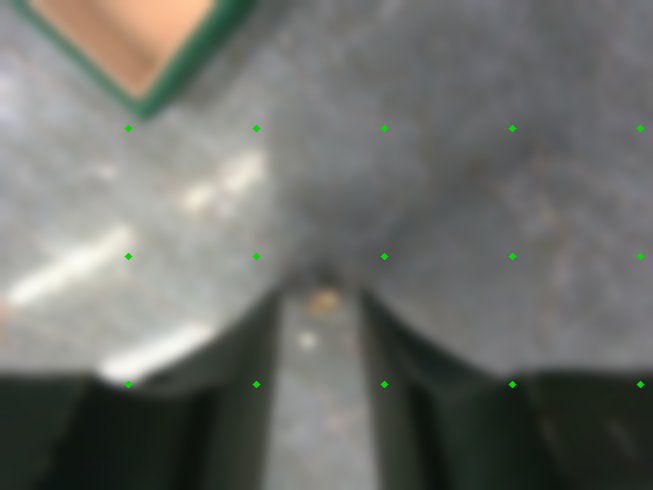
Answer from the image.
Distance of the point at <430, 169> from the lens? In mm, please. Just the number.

128

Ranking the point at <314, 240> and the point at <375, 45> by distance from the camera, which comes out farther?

point at <314, 240>

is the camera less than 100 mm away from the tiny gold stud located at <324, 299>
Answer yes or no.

No

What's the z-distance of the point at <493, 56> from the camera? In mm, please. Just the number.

110

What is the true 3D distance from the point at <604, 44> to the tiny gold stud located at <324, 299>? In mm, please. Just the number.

116

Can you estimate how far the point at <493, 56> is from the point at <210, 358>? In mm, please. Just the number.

108

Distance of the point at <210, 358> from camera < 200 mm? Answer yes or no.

Yes

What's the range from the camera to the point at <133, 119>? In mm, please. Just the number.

123

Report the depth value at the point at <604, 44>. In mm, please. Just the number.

107

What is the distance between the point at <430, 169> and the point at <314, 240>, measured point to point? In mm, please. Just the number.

46

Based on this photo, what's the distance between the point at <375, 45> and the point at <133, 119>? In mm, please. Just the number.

77

